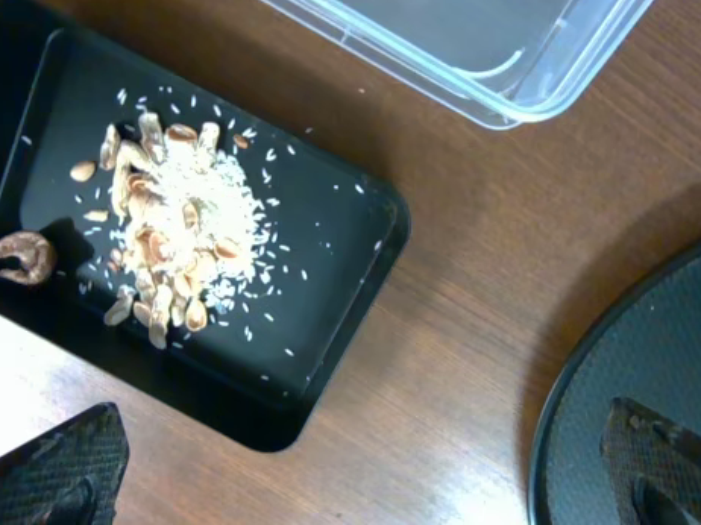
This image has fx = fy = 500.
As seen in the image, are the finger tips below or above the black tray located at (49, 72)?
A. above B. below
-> B
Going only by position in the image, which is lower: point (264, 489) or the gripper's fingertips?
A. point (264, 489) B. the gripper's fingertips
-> A
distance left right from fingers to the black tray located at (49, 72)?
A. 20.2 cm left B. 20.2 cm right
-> A
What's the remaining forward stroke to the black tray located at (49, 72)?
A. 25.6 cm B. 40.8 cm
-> A
